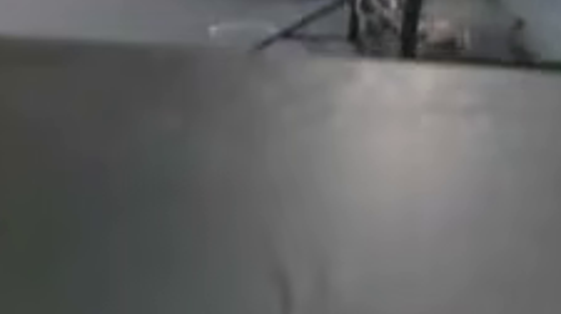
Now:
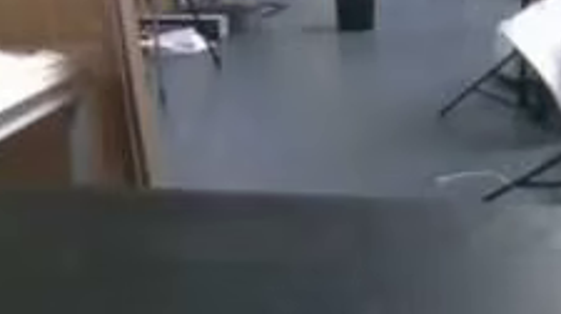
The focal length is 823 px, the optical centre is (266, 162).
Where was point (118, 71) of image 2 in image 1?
out of view
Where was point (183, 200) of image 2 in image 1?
out of view
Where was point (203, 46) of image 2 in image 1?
out of view
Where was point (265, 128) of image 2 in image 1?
out of view
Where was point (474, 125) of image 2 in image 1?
out of view
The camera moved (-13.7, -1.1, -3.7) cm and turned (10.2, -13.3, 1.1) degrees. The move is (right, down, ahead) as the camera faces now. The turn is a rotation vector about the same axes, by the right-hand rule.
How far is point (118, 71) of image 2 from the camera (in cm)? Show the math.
Same point in image 1: out of view, so can't triangulate
Depth ≈ 125.8 cm
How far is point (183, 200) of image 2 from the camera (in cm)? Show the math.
Same point in image 1: out of view, so can't triangulate
Depth ≈ 65.0 cm
